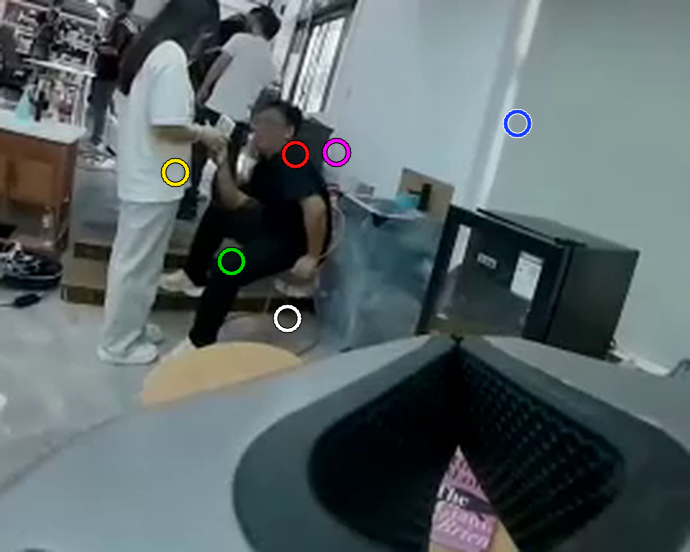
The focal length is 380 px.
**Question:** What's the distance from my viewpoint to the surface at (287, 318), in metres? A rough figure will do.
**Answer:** 2.5

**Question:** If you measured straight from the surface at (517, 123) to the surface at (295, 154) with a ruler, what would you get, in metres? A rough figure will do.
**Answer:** 1.3

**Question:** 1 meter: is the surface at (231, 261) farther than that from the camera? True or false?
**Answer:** true

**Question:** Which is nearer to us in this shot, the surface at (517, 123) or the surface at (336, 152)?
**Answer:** surface at (517, 123)

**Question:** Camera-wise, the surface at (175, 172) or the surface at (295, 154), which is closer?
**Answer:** surface at (175, 172)

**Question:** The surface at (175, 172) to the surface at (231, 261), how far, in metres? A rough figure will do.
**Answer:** 0.5

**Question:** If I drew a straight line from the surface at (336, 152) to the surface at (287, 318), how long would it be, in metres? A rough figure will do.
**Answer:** 1.9

